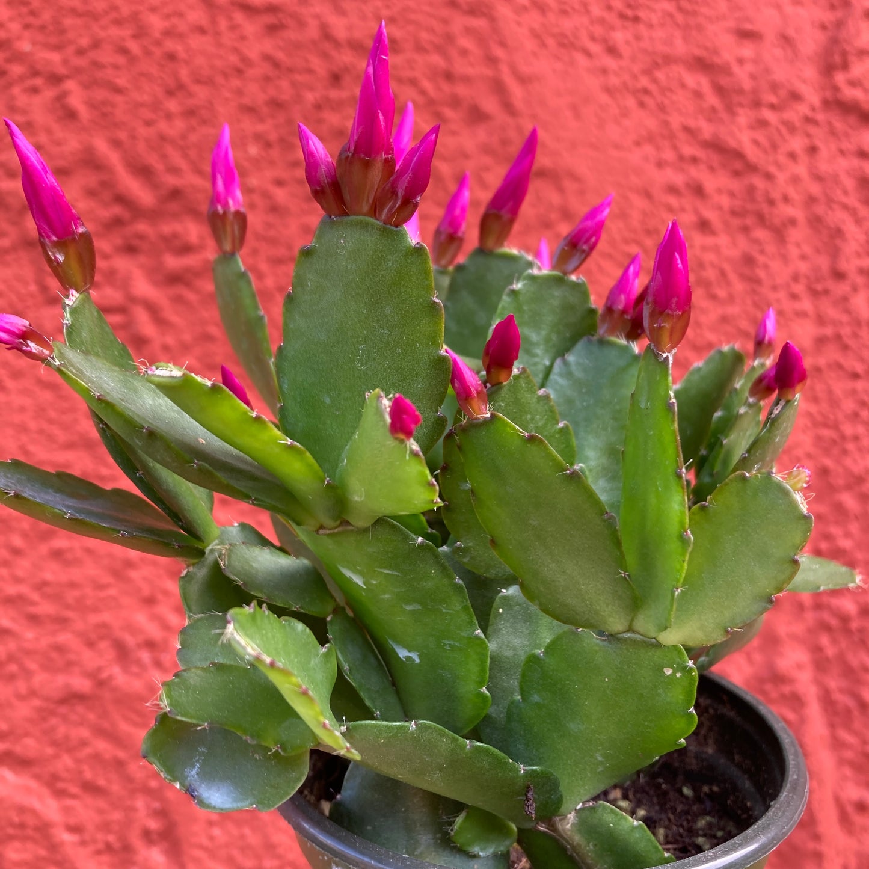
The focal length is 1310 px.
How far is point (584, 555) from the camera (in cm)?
25.5
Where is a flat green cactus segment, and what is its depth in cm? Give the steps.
Pixel: (652, 495)
Opposite edges: (650, 344), (655, 634)
Size in pixels = √((655 − 650)² + (634 − 344)²) = 290 px
True size ≈ 5.5 cm
Distance from the camera = focal length × true size ÷ size in pixels = 1310 × 5.5 ÷ 290 = 24.8 cm
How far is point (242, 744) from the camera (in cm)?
26.1
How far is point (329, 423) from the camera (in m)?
0.26
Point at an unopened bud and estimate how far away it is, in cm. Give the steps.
Pixel: (468, 388)
Opposite edges: (447, 347), (482, 415)
Size in pixels = √((482 − 447)² + (415 − 347)²) = 76 px
True size ≈ 1.5 cm
Distance from the camera = focal length × true size ÷ size in pixels = 1310 × 1.5 ÷ 76 = 25.9 cm
